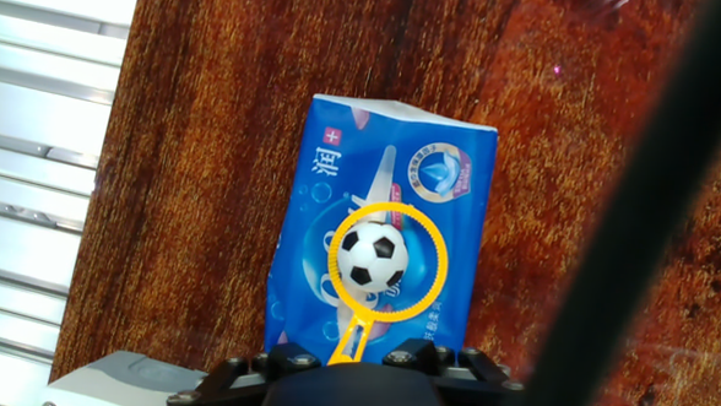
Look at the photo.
Query: Estimate depth: the point at column 502, row 225. Tell me briefly.
Result: Estimated at 31.3 centimetres.
Query: What's the depth to the point at column 201, row 360? Tell me briefly.
Result: 32.6 centimetres from the camera.
Query: Depth reading at the point at column 315, row 189? Tell me briefly.
Result: I'd say 27.3 centimetres.
Query: dist the point at column 248, row 239 to the point at column 502, row 225? Tell me briefly.
Result: They're about 14.7 centimetres apart.
Query: From the camera's point of view, is the point at column 356, row 174 or the point at column 232, row 356 farther away? Tell me briefly.
Result: The point at column 232, row 356 is further away.
Query: Depth of the point at column 248, row 239 from the viewer? Tell me briefly.
Result: About 32.4 centimetres from the camera.
